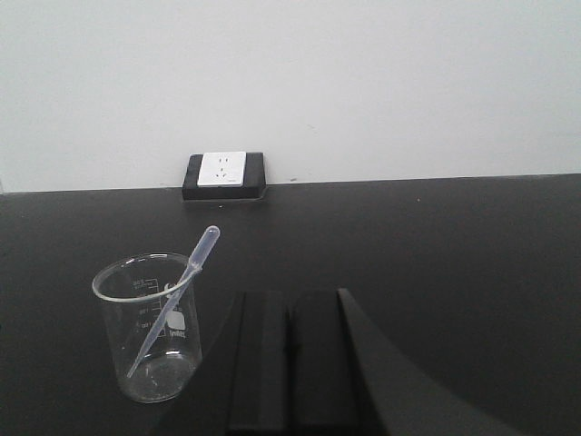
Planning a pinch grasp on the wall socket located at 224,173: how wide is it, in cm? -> 8.5
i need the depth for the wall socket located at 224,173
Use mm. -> 842
